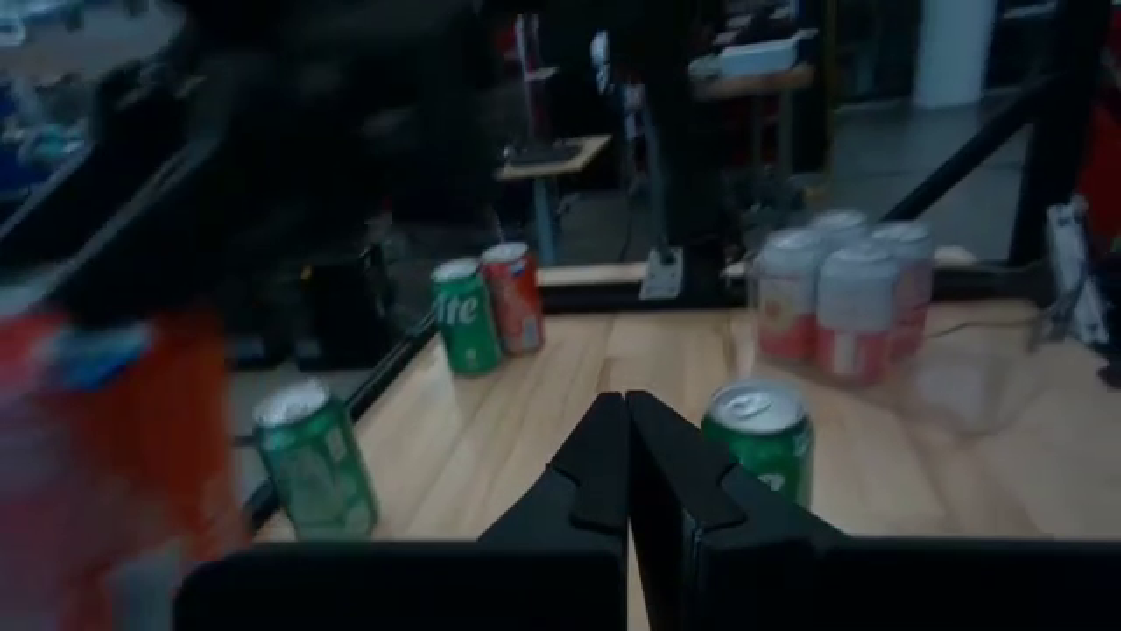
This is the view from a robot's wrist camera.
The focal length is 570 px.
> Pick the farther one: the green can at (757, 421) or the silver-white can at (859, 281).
The silver-white can
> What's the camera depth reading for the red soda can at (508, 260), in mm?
648 mm
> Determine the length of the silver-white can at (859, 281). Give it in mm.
130 mm
